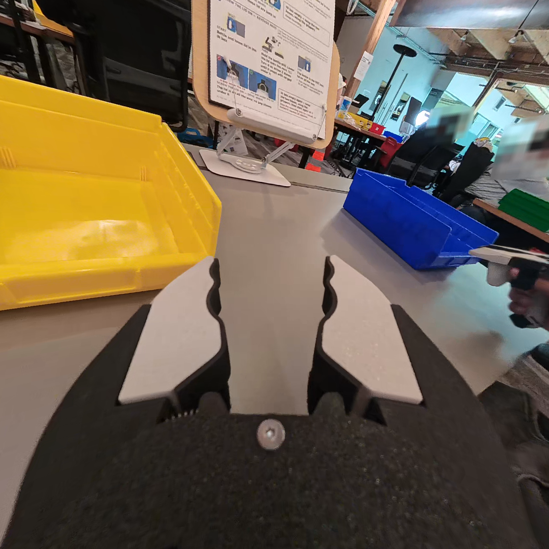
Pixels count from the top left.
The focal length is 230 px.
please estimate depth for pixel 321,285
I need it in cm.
It's roughly 33.4 centimetres from the lens.
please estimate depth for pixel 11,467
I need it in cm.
It's roughly 12.3 centimetres from the lens.
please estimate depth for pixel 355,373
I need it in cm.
It's roughly 6.5 centimetres from the lens.
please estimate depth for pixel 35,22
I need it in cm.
It's roughly 145.1 centimetres from the lens.
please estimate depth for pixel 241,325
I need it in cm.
It's roughly 23.7 centimetres from the lens.
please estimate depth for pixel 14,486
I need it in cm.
It's roughly 11.8 centimetres from the lens.
